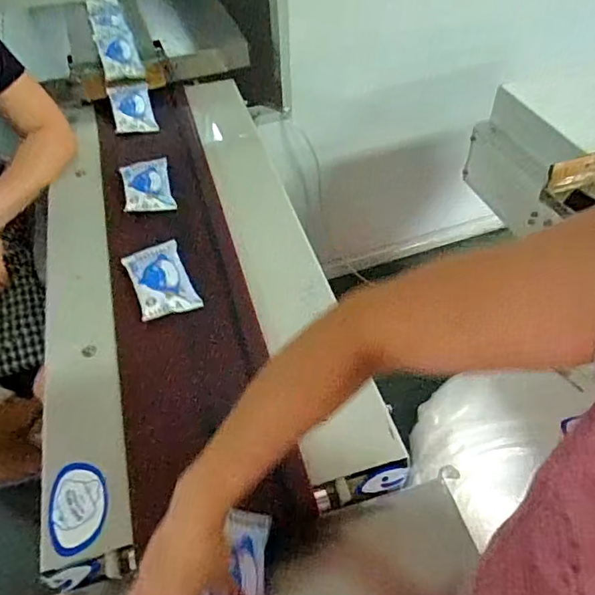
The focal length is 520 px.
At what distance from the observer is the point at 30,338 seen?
3.001 feet

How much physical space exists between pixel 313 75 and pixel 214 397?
2.891 feet

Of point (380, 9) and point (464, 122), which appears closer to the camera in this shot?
point (380, 9)

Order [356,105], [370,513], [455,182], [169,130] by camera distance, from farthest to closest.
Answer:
1. [455,182]
2. [356,105]
3. [169,130]
4. [370,513]

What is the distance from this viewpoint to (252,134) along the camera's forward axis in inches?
48.29

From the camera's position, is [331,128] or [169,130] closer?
[169,130]

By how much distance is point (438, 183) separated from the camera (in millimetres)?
1744

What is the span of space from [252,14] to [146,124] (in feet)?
1.162

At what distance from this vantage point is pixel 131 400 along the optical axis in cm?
66.6

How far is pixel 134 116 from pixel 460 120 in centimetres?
100.1

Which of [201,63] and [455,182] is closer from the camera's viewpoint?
[201,63]

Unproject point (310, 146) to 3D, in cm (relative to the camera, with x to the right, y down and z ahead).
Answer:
(3.6, -42.1, 144.0)

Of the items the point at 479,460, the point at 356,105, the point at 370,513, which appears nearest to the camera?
the point at 370,513

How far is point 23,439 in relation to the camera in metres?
1.079

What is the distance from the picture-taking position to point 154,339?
70.6 cm

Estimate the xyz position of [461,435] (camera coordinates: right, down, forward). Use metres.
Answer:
(0.275, 0.231, 0.867)

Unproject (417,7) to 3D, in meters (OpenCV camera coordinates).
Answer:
(0.246, -0.594, 1.061)

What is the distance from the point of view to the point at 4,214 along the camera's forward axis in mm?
879

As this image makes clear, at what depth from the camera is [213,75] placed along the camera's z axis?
112.7cm

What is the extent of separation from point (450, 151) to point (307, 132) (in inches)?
21.54

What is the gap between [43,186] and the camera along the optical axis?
90.1 centimetres

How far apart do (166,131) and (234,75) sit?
23.8 centimetres

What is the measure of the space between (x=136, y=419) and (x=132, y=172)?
1.532 feet
